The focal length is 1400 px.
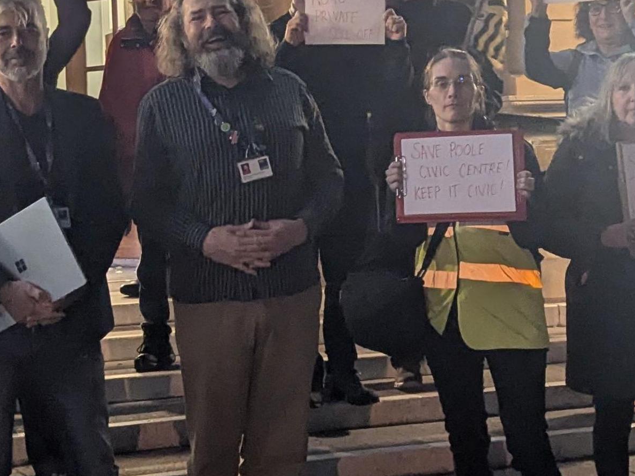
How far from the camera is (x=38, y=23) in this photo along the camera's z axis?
4187mm

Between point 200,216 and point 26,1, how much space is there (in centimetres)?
84

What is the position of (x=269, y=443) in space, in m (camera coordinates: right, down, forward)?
(-0.15, 0.64, 4.42)

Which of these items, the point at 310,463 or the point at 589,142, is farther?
the point at 310,463

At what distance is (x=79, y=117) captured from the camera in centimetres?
426

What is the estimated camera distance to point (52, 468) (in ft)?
18.2

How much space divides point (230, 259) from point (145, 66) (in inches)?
113

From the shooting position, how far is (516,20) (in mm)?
9858

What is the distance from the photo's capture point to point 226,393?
434cm

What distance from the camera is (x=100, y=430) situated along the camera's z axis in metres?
4.21

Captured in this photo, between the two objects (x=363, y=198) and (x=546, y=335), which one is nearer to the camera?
(x=546, y=335)

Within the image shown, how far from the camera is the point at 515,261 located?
4838 mm

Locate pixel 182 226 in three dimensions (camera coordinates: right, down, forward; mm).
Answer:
(-416, -36, 4304)

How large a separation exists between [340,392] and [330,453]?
0.48 m

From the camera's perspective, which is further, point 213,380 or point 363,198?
point 363,198

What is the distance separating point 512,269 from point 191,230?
1.17m

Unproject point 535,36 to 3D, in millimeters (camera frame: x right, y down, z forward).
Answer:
(1061, -996, 7048)

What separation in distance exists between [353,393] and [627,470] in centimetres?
171

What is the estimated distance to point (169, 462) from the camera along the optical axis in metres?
6.02

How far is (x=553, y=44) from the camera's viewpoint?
9791 millimetres

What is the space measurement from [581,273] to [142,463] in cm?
210
